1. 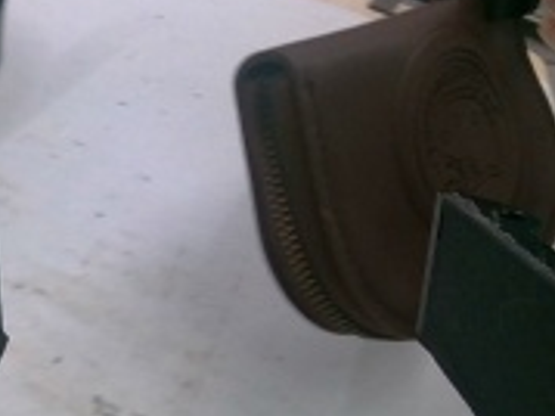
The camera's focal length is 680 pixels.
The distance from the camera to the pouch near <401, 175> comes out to 18.0 cm.
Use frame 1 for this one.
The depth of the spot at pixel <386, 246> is 17.5 cm.
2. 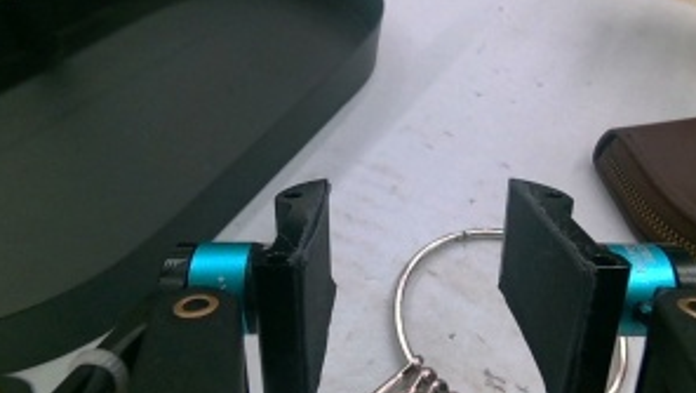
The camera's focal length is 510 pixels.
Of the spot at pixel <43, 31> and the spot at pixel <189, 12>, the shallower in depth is the spot at pixel <43, 31>.
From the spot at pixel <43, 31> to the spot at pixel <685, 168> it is 30.5 cm.
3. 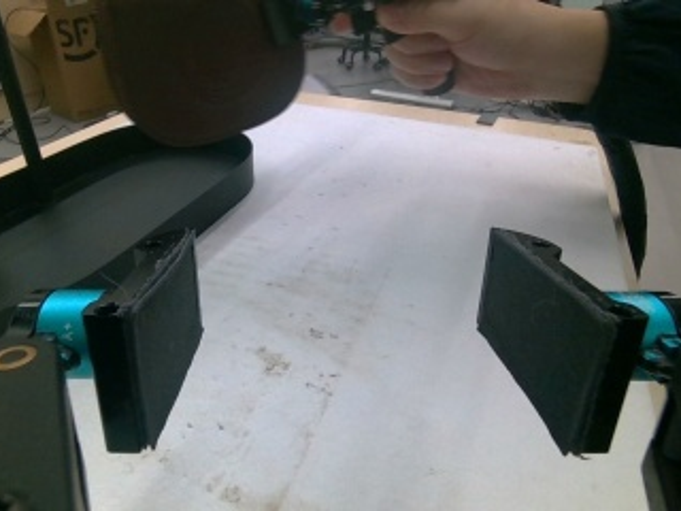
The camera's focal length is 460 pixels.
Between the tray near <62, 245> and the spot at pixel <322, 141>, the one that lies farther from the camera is the spot at pixel <322, 141>.
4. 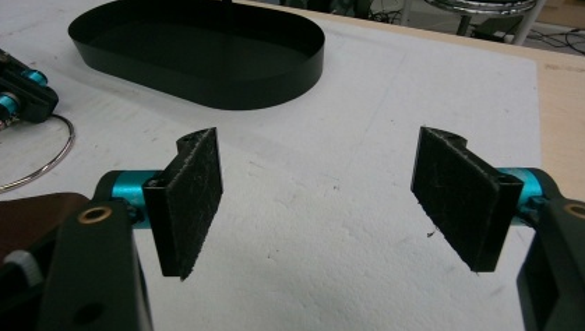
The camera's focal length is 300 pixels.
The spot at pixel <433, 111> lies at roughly 25.8 cm from the camera.
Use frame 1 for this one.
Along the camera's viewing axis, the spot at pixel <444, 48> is 19.4 cm out.
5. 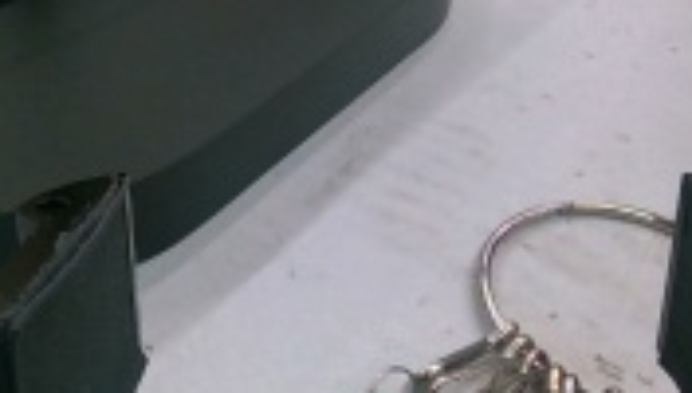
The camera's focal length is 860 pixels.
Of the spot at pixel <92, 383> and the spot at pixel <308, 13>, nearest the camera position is the spot at pixel <92, 383>.
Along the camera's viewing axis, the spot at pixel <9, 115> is 27.4 cm out.
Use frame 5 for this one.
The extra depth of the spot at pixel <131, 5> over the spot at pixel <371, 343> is 11.2 cm.
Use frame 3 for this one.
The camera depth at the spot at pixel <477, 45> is 29.6 cm.
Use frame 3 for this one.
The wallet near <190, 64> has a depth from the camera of 23.3 cm.
